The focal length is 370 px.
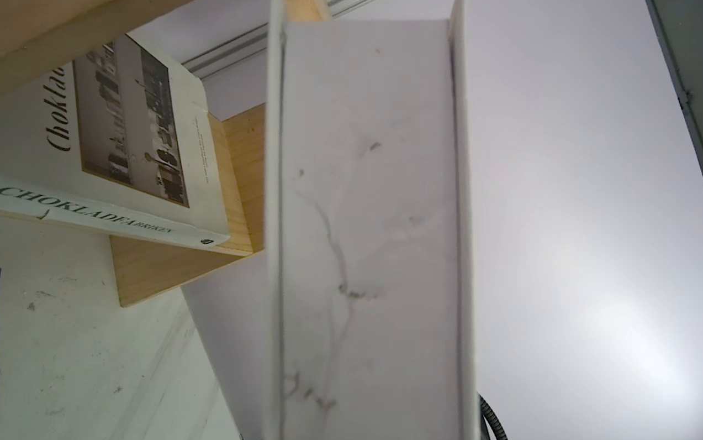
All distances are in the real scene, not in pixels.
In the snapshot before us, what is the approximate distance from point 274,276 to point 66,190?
0.774 ft

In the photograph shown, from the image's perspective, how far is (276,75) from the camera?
0.232 feet

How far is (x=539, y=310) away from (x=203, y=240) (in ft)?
1.975

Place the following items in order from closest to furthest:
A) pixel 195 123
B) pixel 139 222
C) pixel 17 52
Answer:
pixel 17 52, pixel 139 222, pixel 195 123

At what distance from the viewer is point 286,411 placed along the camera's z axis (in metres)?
0.064

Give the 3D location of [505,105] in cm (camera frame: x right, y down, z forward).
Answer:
(28.1, -19.5, 65.6)

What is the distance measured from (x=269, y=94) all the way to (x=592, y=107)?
73.7cm

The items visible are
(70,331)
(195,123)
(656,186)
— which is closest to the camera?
(195,123)

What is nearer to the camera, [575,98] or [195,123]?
[195,123]

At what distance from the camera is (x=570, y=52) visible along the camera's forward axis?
0.627 metres

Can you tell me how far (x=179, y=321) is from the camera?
0.677m

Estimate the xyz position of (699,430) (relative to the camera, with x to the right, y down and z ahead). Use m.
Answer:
(0.650, 0.366, 0.665)

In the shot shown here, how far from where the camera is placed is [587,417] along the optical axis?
694mm

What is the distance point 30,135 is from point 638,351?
886 millimetres

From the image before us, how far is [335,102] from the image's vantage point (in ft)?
0.231

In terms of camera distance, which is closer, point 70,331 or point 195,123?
point 195,123

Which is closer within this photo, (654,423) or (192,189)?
(192,189)

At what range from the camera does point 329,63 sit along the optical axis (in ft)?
0.235

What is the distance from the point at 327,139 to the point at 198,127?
0.388 meters

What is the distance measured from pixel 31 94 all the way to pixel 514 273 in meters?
0.694

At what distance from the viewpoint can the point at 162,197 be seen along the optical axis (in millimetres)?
321

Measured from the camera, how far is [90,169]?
10.11 inches

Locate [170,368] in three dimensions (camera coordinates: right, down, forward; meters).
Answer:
(-0.285, 0.219, 0.619)
